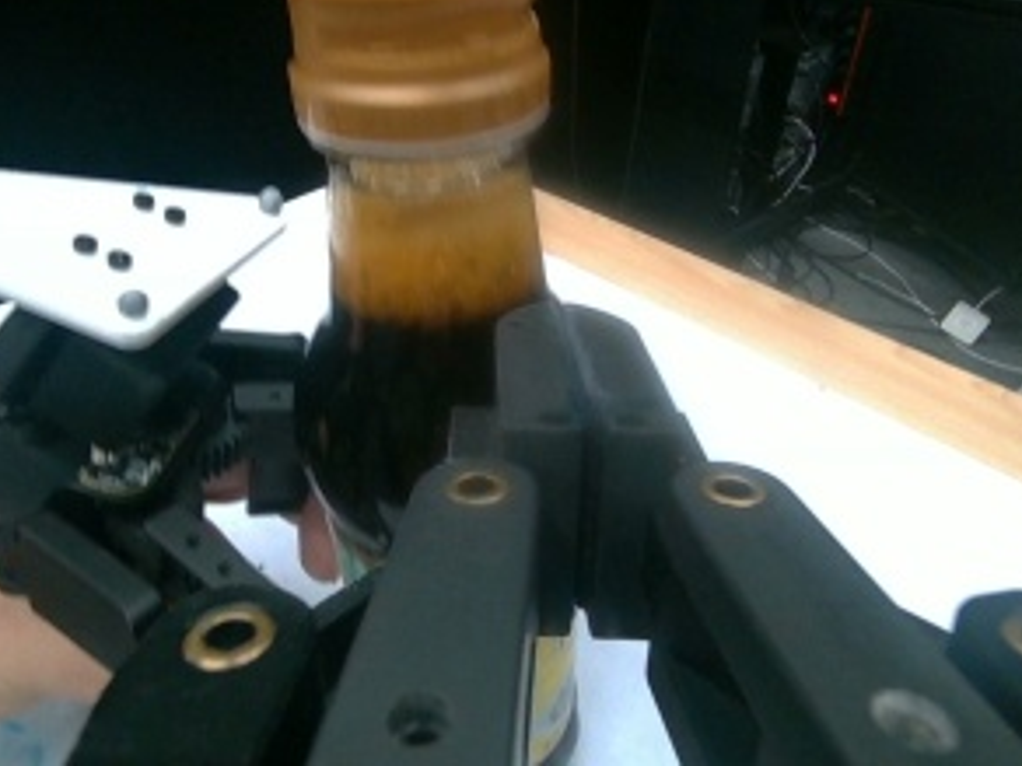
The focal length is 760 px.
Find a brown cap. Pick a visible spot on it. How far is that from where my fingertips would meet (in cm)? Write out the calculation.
Where the fingertips would meet: pixel (559, 390), depth ≈ 11.2 cm
Brown cap: pixel (421, 71), depth ≈ 10.8 cm
Ahead = object depth - fingertip depth = 10.8 - 11.2 = -0.4 cm
Right of the fingertips ≈ -2.0 cm
Down from the fingertips ≈ -4.6 cm
Straight-line distance = √(ahead² + right² + down²) = √((-0.4)² + (-2.0)² + (-4.6)²) = 5.0 cm
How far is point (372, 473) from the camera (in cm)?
14.5
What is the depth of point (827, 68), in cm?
171.7
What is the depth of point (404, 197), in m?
0.122
